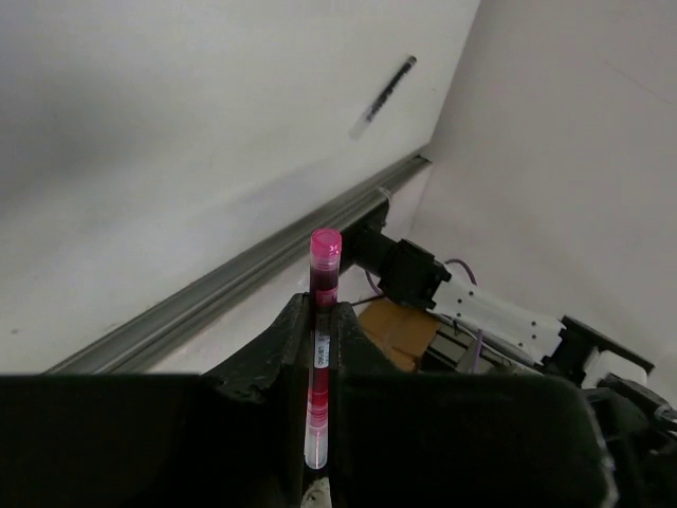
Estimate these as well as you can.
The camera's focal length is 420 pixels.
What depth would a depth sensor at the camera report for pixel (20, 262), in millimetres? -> 221
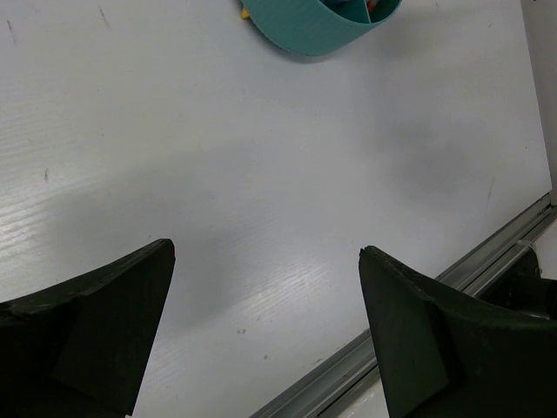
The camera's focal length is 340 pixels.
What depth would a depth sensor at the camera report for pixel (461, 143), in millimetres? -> 524
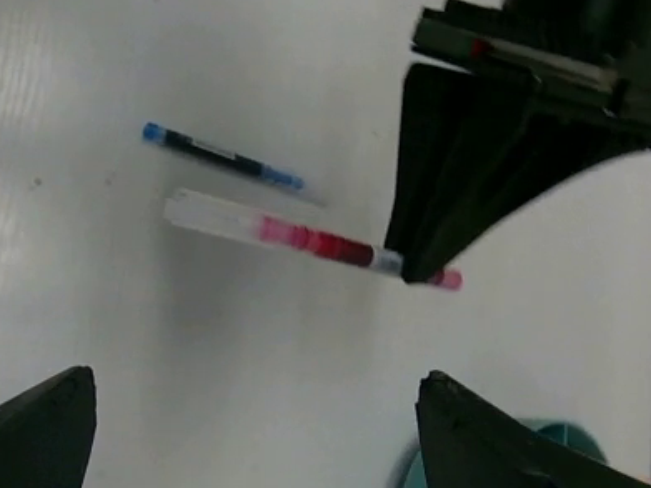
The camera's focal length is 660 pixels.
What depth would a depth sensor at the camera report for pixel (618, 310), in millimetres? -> 685
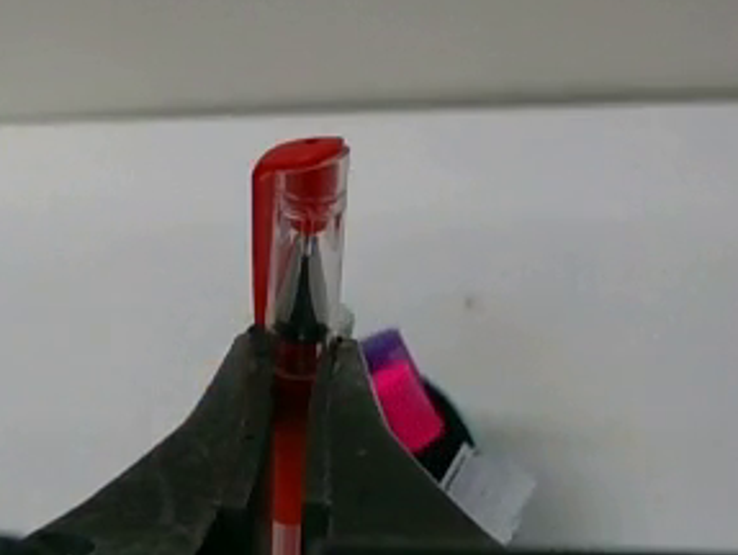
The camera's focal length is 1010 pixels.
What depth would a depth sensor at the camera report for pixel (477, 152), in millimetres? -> 624
